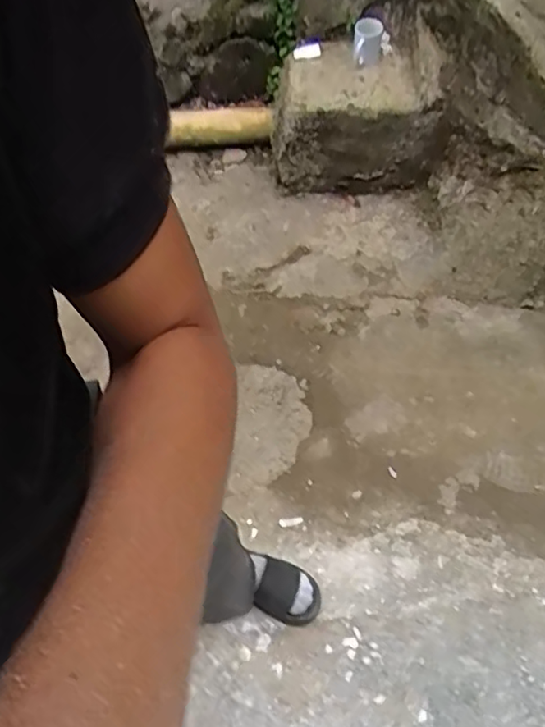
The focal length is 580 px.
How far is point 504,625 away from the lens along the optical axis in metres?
1.28

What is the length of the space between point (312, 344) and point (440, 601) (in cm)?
74.0

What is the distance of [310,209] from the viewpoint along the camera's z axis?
1.88 m

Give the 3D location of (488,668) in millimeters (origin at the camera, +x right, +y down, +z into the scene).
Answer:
(459, 647, 1235)

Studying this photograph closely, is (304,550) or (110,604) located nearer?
(110,604)

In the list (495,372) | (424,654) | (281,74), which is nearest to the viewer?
(424,654)

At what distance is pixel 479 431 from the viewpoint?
152.8 cm

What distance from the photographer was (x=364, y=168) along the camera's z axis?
5.752 feet

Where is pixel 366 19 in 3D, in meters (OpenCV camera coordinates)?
(0.267, -0.978, 1.654)

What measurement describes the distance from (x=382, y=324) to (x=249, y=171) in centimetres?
71.7

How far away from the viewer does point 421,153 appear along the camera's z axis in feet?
5.55

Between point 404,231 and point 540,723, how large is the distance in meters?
1.29

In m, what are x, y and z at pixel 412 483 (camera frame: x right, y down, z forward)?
(0.352, 0.302, 1.464)

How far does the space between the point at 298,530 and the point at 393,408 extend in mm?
424

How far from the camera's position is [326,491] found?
146.1 centimetres

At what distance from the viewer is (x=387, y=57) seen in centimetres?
171.1

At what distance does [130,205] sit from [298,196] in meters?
1.71

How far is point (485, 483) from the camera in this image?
1.45 m

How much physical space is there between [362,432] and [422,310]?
0.41 metres

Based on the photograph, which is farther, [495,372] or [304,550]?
[495,372]

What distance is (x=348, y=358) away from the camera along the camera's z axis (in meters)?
1.64

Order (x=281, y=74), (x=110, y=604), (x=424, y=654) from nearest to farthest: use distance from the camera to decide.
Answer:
1. (x=110, y=604)
2. (x=424, y=654)
3. (x=281, y=74)

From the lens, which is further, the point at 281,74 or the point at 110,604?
the point at 281,74
